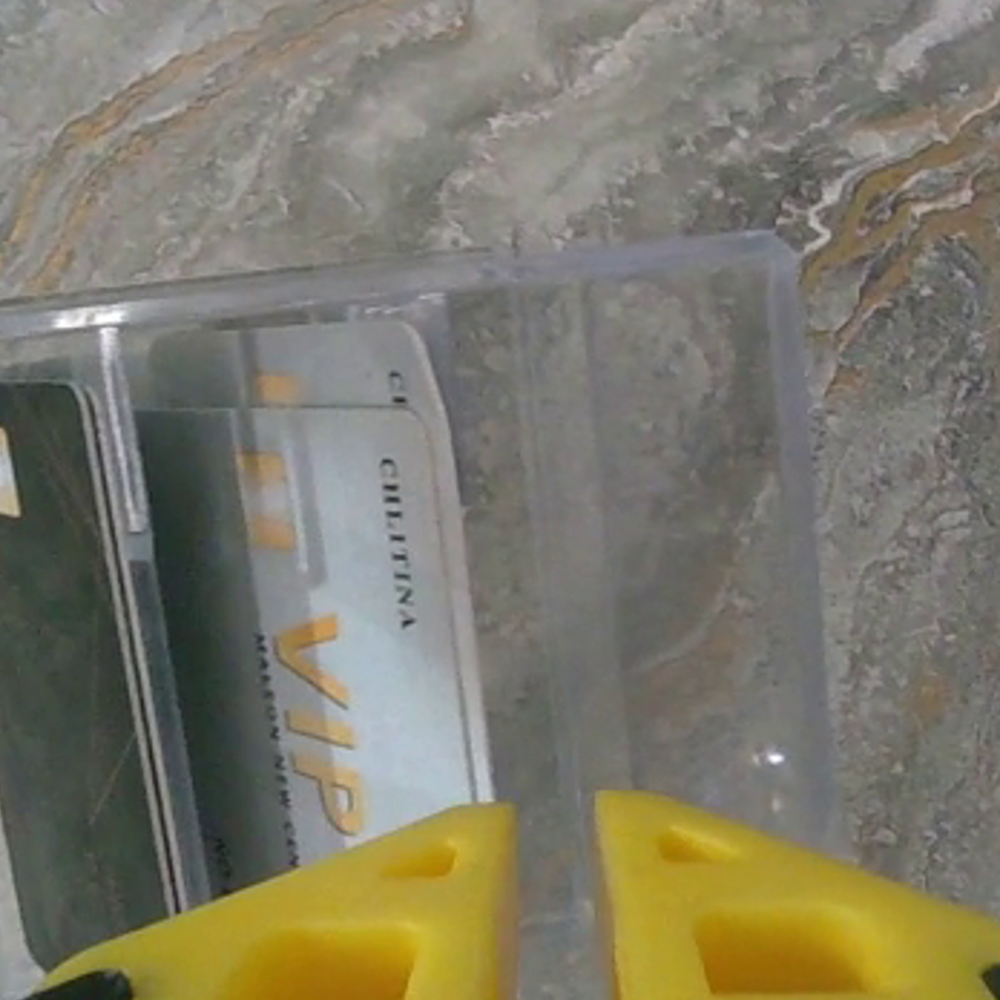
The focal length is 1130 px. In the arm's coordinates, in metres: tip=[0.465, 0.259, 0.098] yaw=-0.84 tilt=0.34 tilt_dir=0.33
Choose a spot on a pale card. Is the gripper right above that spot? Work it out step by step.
Pale card: at (343, 596)
Going straight down, the gripper lands at: (484, 595)
Error right in the image ≈ -0.018 m
Error up in the image ≈ 0.015 m
Image right, in the arm's axes = (cos(yaw), sin(yaw)) = (cos(-0.84), sin(-0.84)) = (0.667, -0.745)
Image up, in the arm's axes = (-sin(yaw), cos(yaw)) = (0.745, 0.667)
Move = error right × image right + error up × image up = -0.018 × (0.667, -0.745) + 0.015 × (0.745, 0.667) = (-0.001, 0.023) m
Goal = tip + move = (0.465, 0.259) + (-0.001, 0.023) = (0.464, 0.282) m
Distance to move = √((-0.001)² + 0.023²) = 0.023 m
Lined up (within 0.02 m)? 0.023 ≥ 0.02, so no
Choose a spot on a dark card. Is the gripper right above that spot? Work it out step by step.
Dark card: at (56, 653)
Going straight down, the gripper lands at: (484, 595)
Error right in the image ≈ -0.053 m
Error up in the image ≈ 0.006 m (as if seen from straight overhead; perspective puts the point's pixel below the landing spot)
Image right, in the arm's axes = (cos(yaw), sin(yaw)) = (cos(-0.84), sin(-0.84)) = (0.667, -0.745)
Image up, in the arm's axes = (-sin(yaw), cos(yaw)) = (0.745, 0.667)
Move = error right × image right + error up × image up = -0.053 × (0.667, -0.745) + 0.006 × (0.745, 0.667) = (-0.031, 0.043) m
Goal = tip + move = (0.465, 0.259) + (-0.031, 0.043) = (0.434, 0.302) m
Distance to move = √((-0.031)² + 0.043²) = 0.053 m
Lined up (within 0.02 m)? 0.053 ≥ 0.02, so no
